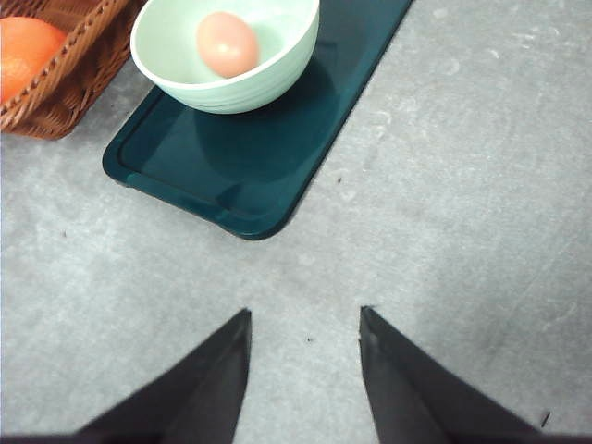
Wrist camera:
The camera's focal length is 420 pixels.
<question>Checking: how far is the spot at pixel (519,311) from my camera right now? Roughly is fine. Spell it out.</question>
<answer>Twenty-two centimetres.</answer>
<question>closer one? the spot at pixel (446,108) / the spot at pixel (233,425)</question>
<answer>The spot at pixel (233,425).</answer>
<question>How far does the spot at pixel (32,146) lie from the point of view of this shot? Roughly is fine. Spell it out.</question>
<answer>Thirty-six centimetres.</answer>
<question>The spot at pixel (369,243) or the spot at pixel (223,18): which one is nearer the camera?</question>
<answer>The spot at pixel (369,243).</answer>
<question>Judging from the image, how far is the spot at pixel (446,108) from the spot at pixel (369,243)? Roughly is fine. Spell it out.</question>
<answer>Eleven centimetres.</answer>
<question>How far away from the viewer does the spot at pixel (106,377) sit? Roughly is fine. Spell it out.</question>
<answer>Twenty-five centimetres.</answer>
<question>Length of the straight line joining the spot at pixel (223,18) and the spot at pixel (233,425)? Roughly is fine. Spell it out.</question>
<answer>Twenty-eight centimetres.</answer>
